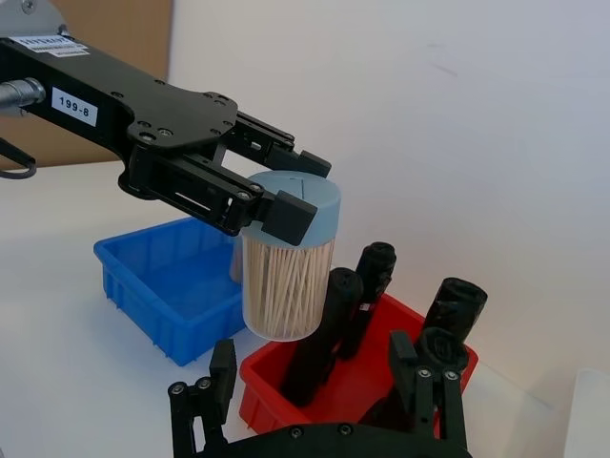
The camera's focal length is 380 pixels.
how about point column 162, row 31, is it farther than 1800 mm from the camera
Answer yes or no.
no
Tell me the distance between point column 41, row 356 and point column 148, row 379. (in mm) Leave out the unit.
111
Point column 47, row 107 is how far from the camera, in mm? Leave out the unit.
160
What's the z-distance of point column 38, row 393 from the camera, in mm? Leave out the unit.
350
